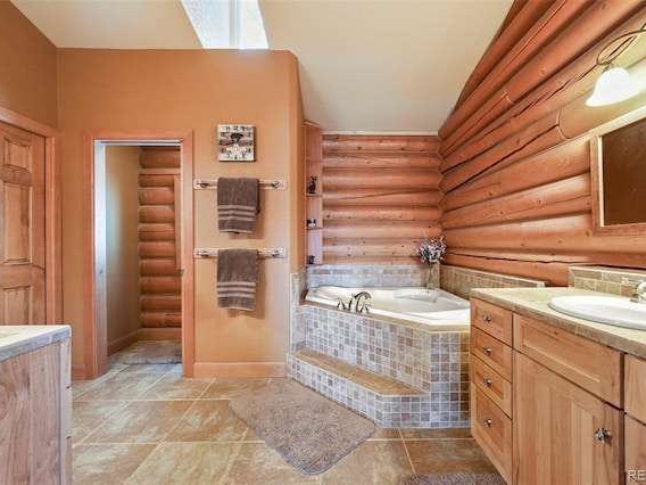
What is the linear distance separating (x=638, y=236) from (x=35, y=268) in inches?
156

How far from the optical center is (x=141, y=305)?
12.2 feet

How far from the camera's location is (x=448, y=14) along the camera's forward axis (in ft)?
7.01

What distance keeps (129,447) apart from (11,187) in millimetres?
2076

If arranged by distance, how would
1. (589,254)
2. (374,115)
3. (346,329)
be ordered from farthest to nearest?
(374,115)
(346,329)
(589,254)

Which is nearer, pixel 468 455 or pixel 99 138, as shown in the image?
pixel 468 455

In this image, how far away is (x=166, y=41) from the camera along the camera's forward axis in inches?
100

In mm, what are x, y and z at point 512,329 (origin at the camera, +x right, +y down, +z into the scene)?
(805, 369, 1181)

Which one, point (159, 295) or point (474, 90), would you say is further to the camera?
point (159, 295)

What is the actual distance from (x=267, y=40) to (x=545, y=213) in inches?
99.5

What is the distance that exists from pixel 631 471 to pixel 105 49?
159 inches

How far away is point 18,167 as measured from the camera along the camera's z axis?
2344mm

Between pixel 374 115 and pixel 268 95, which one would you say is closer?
pixel 268 95

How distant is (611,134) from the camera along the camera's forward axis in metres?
1.34

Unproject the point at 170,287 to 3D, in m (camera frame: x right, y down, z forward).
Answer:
(-1.91, 0.56, 3.73)

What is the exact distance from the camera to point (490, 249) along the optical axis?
8.12 feet

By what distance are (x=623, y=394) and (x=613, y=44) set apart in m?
1.55

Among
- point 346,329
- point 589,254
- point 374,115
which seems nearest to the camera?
point 589,254

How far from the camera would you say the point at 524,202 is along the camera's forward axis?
1.97m

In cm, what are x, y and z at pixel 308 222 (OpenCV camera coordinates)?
(-15, -23, 333)

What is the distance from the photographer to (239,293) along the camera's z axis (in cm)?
250

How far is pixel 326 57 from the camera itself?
255 centimetres

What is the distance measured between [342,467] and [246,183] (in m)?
2.09
